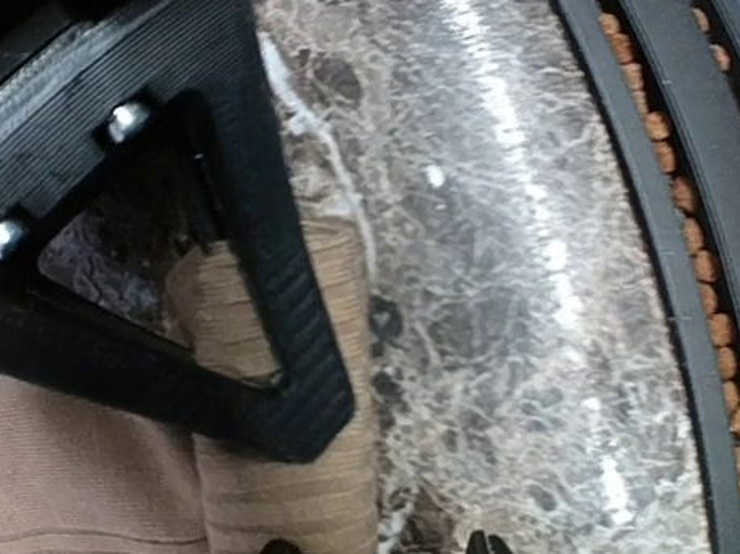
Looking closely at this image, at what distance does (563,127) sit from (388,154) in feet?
0.132

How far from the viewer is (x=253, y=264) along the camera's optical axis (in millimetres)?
84

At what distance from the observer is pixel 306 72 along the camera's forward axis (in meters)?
0.121

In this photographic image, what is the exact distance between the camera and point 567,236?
4.50 inches

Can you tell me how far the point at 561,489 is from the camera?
0.110 meters

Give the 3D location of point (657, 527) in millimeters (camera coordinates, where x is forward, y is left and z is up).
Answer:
(108, -67, -59)

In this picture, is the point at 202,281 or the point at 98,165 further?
the point at 202,281

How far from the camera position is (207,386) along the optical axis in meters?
0.080

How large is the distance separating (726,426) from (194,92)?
0.130m

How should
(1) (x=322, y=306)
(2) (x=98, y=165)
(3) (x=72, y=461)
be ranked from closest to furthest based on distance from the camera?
1. (2) (x=98, y=165)
2. (1) (x=322, y=306)
3. (3) (x=72, y=461)

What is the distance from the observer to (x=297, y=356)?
8.9cm

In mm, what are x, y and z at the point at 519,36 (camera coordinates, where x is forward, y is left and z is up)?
(118, -35, 57)

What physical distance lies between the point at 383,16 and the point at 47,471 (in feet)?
0.453

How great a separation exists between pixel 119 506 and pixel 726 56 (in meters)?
0.191

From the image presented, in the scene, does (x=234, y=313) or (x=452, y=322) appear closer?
(x=234, y=313)

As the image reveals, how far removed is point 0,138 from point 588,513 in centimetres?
12.8

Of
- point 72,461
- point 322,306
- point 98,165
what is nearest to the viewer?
point 98,165

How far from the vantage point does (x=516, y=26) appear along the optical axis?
0.119 metres

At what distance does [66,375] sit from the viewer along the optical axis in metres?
0.067

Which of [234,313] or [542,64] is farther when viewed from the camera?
[542,64]

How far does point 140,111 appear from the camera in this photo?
0.063 metres

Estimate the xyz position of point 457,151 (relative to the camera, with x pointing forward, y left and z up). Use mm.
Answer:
(117, -19, 27)
